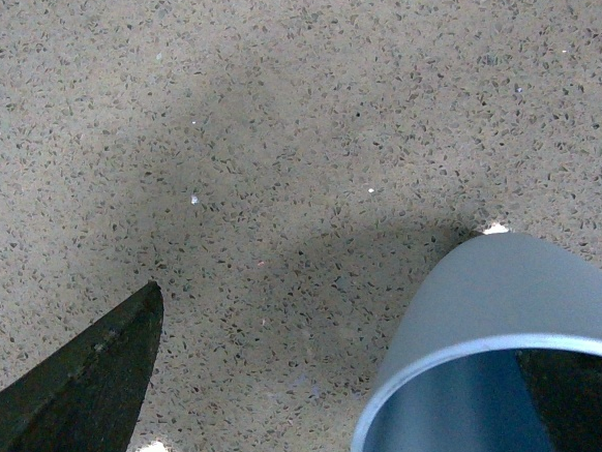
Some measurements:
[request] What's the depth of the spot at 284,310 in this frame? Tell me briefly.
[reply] Around 7.4 inches.
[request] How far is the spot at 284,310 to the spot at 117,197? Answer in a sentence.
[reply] I'd say 3.7 inches.
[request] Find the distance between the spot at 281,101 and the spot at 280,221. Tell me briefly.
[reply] Approximately 2.2 inches.
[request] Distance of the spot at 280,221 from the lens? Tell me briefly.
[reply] 7.4 inches, roughly.
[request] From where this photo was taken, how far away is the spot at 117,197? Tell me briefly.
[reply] Maybe 7.6 inches.
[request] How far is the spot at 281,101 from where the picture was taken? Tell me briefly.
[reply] Estimated at 7.4 inches.
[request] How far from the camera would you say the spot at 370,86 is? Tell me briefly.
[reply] Maybe 7.3 inches.
